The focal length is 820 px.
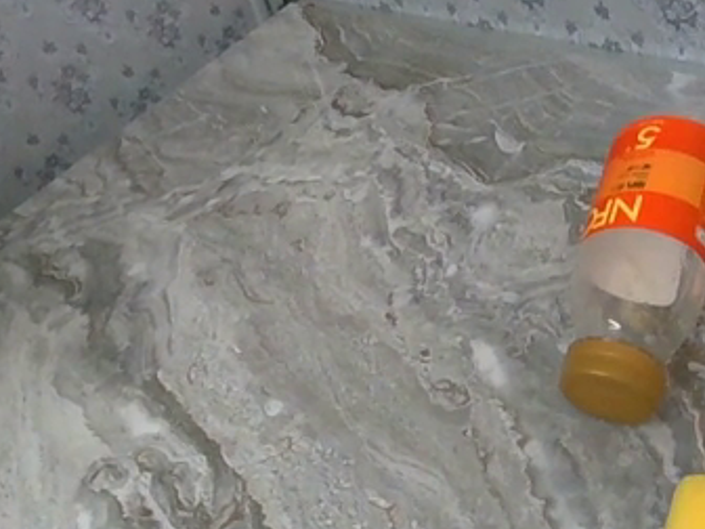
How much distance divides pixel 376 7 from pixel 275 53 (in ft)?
0.369

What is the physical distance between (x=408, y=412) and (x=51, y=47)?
502 mm

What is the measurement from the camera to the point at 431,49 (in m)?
0.661

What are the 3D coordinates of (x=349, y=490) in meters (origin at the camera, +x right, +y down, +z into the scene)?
(-0.002, 0.106, 0.395)

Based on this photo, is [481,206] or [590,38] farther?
[590,38]

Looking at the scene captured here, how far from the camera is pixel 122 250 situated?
0.584 metres

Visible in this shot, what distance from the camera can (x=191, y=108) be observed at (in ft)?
2.323

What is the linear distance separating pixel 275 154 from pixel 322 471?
0.283 m

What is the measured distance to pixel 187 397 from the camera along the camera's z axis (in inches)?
18.31

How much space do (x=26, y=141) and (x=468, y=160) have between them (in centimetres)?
42.3

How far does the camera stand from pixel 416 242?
0.503 m

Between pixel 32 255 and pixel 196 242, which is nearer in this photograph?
pixel 196 242

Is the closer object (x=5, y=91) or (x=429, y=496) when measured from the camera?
(x=429, y=496)

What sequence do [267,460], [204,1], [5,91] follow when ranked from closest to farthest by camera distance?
[267,460], [5,91], [204,1]

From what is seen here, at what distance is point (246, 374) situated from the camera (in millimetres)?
465

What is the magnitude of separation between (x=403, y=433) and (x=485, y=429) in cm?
3.9

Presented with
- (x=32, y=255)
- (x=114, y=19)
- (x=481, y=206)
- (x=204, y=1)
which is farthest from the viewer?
(x=204, y=1)

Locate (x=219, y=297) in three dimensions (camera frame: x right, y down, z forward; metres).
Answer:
(-0.085, 0.021, 0.518)

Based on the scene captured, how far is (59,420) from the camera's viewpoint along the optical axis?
47.9 cm

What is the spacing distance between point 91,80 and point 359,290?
41.1cm

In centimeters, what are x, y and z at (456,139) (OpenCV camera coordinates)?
(6.9, -8.6, 56.7)

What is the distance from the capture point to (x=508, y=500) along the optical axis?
372mm

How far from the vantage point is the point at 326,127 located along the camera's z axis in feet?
2.045
